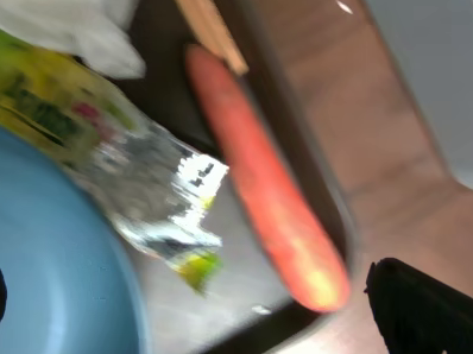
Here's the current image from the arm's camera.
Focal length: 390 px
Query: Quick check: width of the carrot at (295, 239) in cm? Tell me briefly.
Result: About 2.5 centimeters, judging by the image.
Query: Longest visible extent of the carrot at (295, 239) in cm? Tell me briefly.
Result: close to 13.5 centimeters
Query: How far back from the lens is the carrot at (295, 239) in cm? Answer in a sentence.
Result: I'd estimate 17.0 centimeters.
